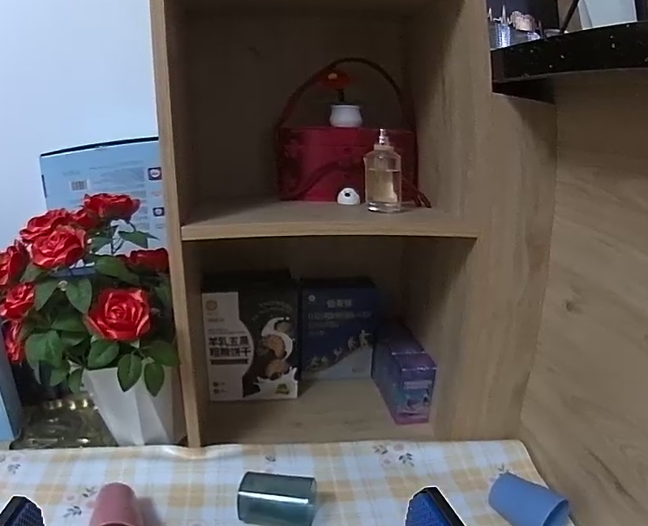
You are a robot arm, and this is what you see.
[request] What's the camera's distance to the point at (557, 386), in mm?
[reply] 691 mm
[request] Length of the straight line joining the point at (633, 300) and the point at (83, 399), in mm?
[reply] 976 mm
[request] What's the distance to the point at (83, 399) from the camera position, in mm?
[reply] 904 mm
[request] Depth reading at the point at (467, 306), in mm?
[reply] 743 mm
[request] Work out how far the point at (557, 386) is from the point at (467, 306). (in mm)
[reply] 186 mm
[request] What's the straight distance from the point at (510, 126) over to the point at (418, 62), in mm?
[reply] 269 mm
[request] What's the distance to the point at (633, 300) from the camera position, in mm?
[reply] 533 mm
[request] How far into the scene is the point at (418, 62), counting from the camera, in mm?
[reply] 861 mm
